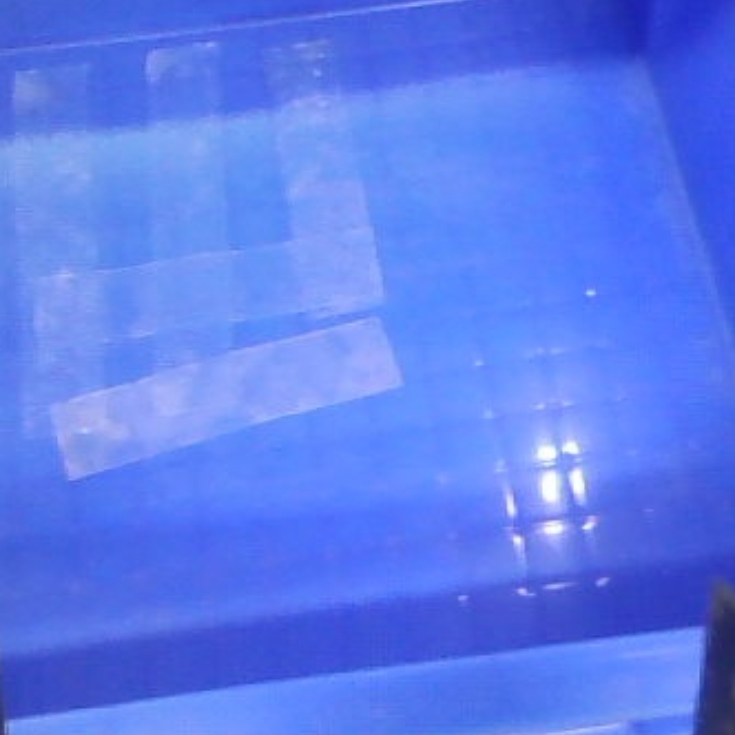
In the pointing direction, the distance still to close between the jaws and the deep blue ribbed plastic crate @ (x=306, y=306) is 27 cm.
